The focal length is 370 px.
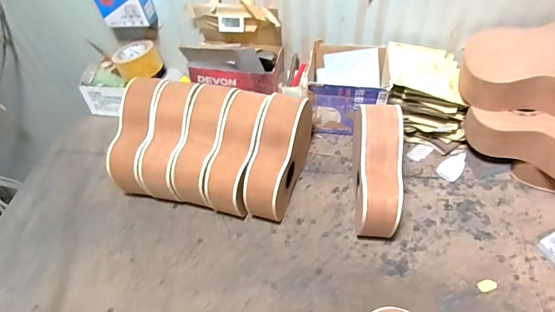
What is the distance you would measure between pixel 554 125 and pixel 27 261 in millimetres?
981

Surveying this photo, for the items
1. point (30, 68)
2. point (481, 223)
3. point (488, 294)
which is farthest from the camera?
point (30, 68)

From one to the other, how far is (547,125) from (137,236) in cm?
78.1

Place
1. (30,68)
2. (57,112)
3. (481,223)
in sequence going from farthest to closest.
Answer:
(57,112) → (30,68) → (481,223)

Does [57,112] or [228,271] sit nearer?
[228,271]

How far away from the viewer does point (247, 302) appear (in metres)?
0.631

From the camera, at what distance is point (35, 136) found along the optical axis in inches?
51.53

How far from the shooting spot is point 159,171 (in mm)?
691

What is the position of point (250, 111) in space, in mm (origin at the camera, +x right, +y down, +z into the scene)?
(-50, -84, 701)

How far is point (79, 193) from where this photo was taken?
80.1cm

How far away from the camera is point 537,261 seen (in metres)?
0.642

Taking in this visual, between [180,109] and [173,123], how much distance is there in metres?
0.031

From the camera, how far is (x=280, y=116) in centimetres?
67.3

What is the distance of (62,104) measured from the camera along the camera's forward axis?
126.6 centimetres

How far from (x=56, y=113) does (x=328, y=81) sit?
959mm

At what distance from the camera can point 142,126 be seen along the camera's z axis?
2.363 ft

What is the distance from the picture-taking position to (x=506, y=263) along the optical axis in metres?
0.644

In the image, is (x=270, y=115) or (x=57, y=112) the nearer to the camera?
(x=270, y=115)

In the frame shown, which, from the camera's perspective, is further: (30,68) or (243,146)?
(30,68)

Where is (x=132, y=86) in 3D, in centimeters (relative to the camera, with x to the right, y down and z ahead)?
(-28.6, -13.7, 73.2)

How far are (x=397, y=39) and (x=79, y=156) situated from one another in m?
0.766

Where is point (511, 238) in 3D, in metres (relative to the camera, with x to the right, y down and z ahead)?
(0.425, 0.149, 0.675)

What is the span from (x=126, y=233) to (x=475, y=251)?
65.3cm
